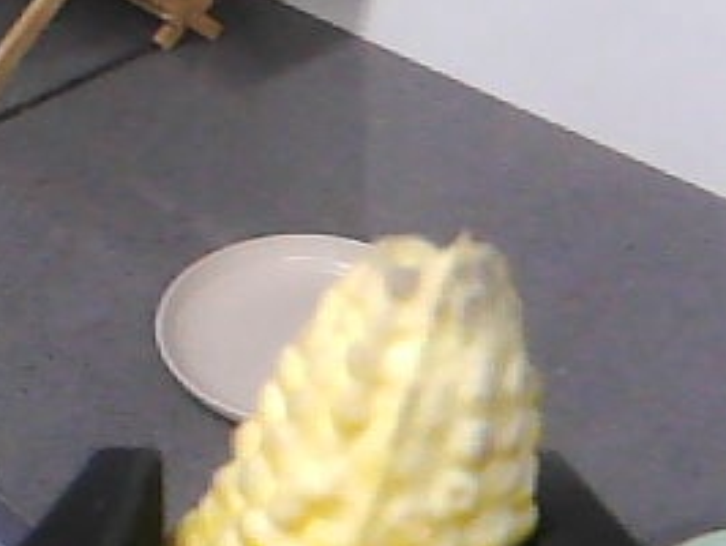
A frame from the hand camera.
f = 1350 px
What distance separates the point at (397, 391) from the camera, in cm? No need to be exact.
10 cm
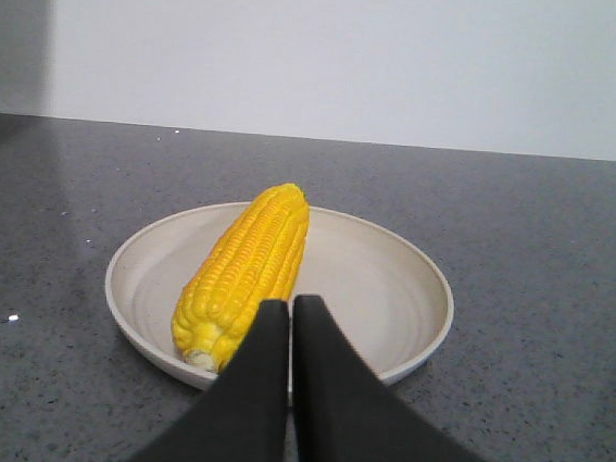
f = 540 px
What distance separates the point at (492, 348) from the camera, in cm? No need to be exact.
31 cm
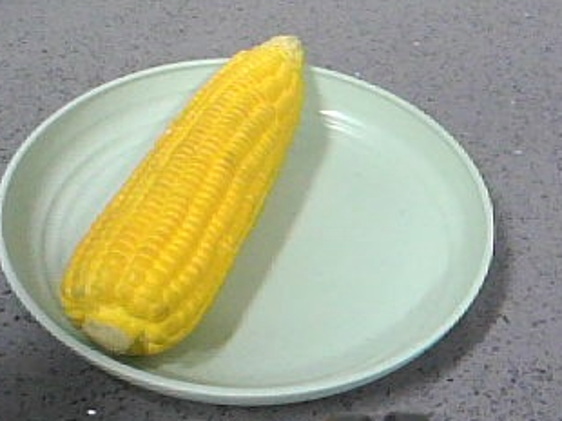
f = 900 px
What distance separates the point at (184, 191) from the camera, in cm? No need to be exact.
33 cm
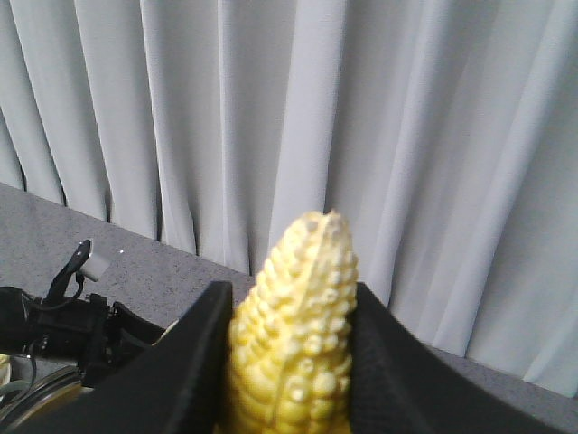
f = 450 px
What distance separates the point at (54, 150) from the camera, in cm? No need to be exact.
88 cm
